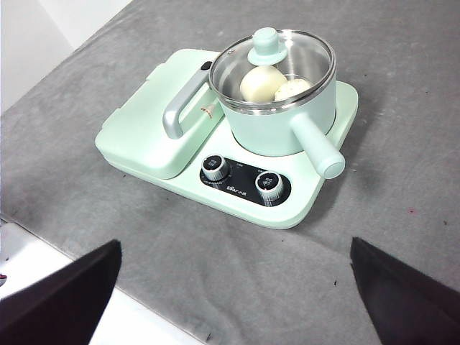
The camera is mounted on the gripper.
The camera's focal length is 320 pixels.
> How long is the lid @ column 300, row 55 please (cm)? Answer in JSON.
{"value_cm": 15.3}
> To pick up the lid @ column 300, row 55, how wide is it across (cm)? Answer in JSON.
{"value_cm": 9.4}
